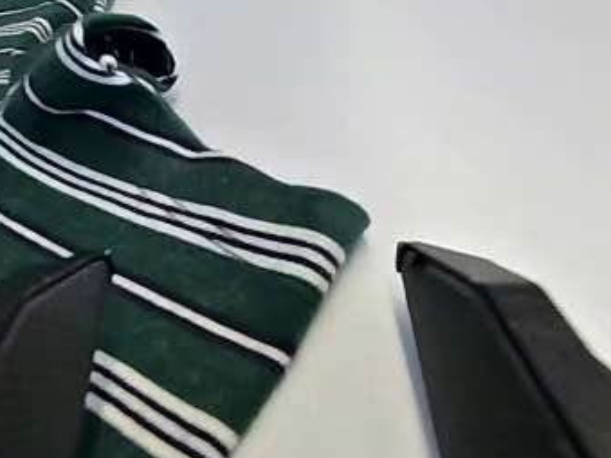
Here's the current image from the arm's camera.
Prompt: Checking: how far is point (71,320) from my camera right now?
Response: approx. 8.1 centimeters

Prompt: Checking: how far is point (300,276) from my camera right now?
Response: approx. 11.0 centimeters

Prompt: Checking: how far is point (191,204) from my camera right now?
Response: approx. 12.4 centimeters

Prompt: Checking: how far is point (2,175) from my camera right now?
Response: approx. 13.6 centimeters

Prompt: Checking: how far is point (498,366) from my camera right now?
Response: approx. 6.7 centimeters

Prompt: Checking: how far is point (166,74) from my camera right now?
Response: approx. 16.8 centimeters

